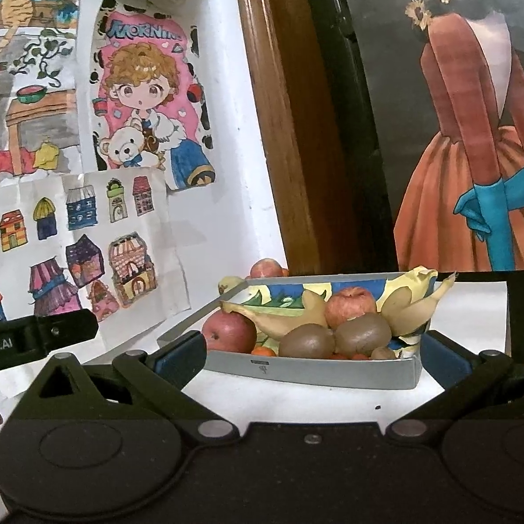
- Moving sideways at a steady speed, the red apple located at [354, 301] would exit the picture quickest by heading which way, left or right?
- right
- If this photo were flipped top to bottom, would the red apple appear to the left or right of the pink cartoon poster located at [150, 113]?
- right
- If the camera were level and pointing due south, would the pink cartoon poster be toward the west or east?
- east
